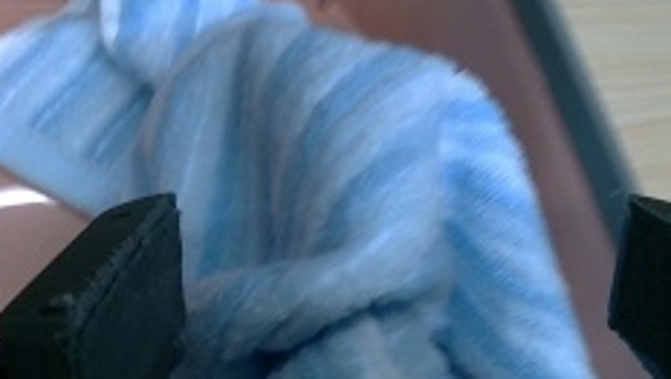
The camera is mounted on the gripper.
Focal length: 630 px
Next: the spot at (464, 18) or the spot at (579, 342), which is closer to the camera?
The spot at (579, 342)
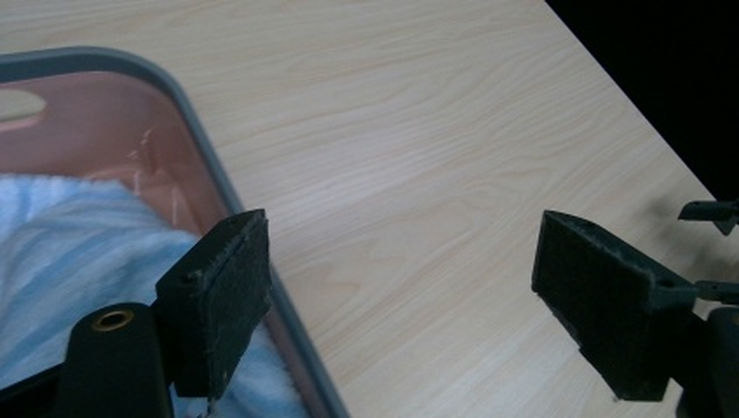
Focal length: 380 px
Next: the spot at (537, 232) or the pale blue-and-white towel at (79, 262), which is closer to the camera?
The pale blue-and-white towel at (79, 262)
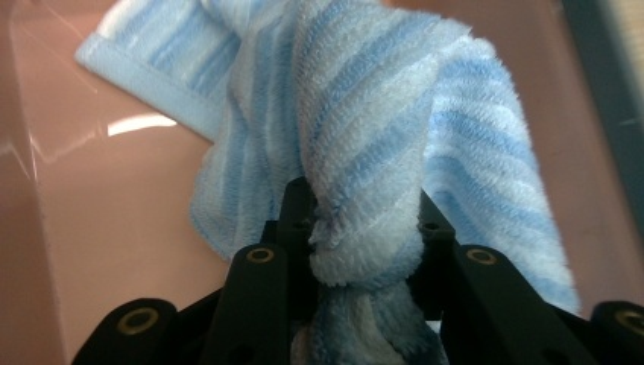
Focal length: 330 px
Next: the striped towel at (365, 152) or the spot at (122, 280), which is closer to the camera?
The striped towel at (365, 152)
